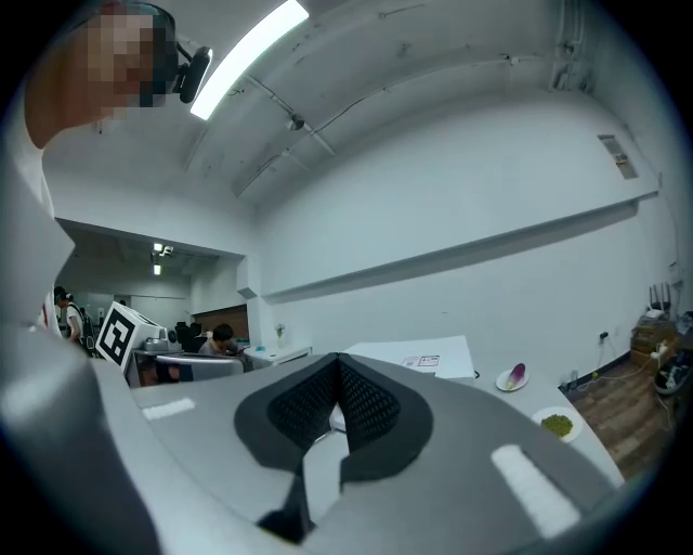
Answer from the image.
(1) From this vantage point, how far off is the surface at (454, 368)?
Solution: about 0.280 m
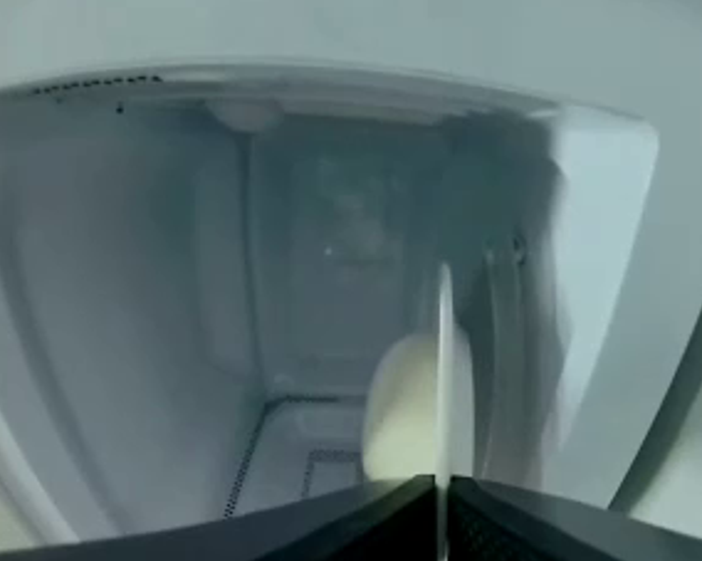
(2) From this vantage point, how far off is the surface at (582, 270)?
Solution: about 0.087 m
